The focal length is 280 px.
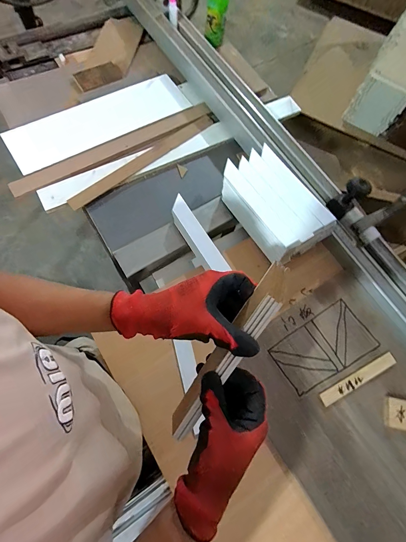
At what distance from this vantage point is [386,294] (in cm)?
60.7

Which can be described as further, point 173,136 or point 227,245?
point 173,136

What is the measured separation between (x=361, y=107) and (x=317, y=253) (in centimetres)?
154.8

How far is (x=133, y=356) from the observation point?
22.11 inches

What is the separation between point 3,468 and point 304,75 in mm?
2341

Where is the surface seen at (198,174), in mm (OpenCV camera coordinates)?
(-11, -256, 753)

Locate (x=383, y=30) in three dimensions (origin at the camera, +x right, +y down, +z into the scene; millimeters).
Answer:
(1301, -1733, 2039)

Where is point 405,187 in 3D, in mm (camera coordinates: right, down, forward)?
(1375, -570, 1925)

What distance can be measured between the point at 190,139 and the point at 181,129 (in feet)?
0.132

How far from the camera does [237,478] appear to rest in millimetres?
308

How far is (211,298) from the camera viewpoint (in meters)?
0.317

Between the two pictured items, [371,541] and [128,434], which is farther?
[371,541]

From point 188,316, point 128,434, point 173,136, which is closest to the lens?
point 188,316

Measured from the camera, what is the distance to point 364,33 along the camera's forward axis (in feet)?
6.569

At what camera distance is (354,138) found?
1.829m

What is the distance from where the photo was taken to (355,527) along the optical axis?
0.475m

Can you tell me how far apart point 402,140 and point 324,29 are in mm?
1100

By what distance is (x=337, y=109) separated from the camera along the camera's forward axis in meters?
1.754

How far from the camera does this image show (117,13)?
0.932 metres

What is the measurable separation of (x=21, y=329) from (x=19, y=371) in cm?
4.6

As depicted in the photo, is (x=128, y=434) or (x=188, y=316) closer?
(x=188, y=316)

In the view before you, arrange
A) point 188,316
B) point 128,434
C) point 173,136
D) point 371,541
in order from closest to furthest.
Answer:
1. point 188,316
2. point 128,434
3. point 371,541
4. point 173,136

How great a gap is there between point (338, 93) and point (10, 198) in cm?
206.1
